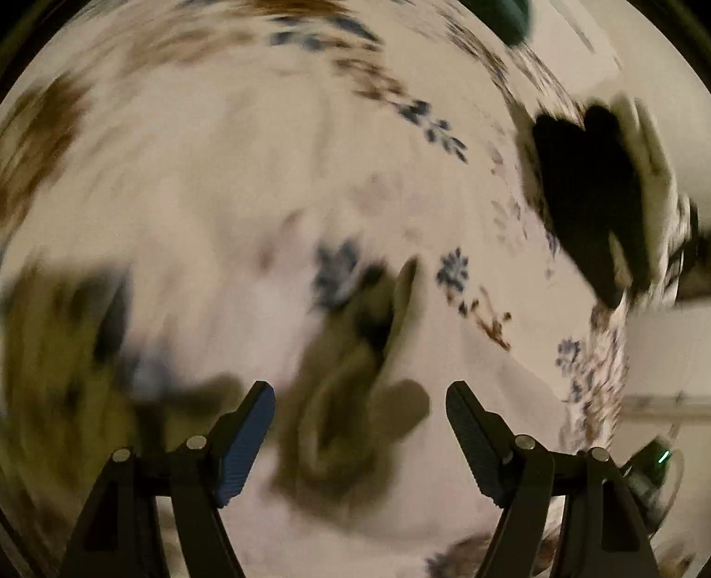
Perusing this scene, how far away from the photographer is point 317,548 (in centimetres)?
13.3

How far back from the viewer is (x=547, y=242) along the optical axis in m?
0.317

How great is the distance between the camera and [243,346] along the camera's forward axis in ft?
0.462

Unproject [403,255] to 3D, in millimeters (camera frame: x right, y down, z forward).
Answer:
(33, -24, 198)

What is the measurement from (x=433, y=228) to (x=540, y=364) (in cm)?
21.2

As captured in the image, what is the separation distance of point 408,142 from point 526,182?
211 millimetres

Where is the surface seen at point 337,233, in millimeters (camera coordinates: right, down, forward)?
(-11, -35, 176)

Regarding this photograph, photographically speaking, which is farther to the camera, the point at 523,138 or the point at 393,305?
the point at 523,138

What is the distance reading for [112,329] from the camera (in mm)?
108

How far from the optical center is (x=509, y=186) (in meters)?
0.290

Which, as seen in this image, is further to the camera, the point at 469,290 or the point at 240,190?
the point at 469,290

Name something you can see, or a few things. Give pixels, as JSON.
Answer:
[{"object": "white cabinet", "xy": [672, 355]}, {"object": "dark green cushion", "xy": [501, 10]}]

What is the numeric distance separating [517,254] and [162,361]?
1.062 feet

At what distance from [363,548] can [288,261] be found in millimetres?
206

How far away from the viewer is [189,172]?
137 mm

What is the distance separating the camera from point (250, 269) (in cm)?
14.9

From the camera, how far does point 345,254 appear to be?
6.99 inches

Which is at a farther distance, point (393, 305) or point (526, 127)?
point (526, 127)
